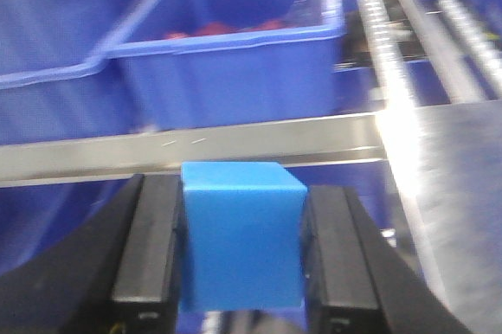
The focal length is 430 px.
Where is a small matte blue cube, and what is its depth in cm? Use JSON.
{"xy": [242, 233], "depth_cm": 11.7}
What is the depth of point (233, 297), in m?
0.120
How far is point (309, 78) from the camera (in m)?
0.656
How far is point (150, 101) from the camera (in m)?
0.721
